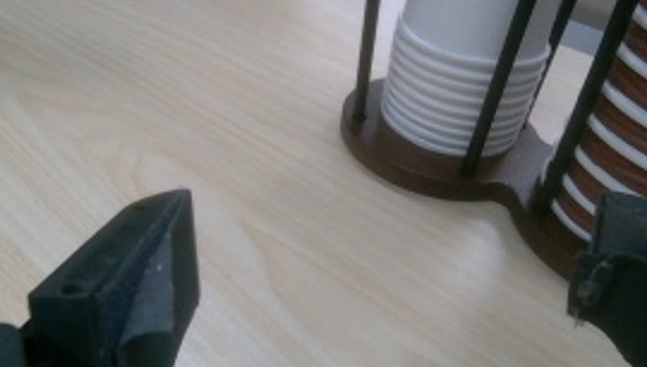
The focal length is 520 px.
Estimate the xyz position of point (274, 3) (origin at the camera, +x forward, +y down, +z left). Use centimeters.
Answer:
(42.9, -14.8, 4.0)

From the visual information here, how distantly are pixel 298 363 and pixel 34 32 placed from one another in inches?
11.38

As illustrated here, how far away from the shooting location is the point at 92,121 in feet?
0.881

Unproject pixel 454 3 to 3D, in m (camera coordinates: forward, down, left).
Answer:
(0.220, -0.077, -0.056)

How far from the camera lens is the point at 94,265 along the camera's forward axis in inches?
2.81

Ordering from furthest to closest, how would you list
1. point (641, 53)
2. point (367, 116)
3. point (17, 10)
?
1. point (17, 10)
2. point (367, 116)
3. point (641, 53)

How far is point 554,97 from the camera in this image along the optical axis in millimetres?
353

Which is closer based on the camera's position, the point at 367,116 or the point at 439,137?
the point at 439,137

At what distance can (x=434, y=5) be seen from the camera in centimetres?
22.7

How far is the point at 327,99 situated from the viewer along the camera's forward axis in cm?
31.3

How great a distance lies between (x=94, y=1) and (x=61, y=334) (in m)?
0.383

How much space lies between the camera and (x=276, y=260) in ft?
0.677

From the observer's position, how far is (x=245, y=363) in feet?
0.555

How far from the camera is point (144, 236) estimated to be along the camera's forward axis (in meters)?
0.080

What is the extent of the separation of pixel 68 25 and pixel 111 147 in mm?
149

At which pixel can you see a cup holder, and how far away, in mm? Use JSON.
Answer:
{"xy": [458, 164], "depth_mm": 250}

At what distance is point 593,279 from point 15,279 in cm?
18.4

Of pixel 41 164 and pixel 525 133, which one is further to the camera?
pixel 525 133
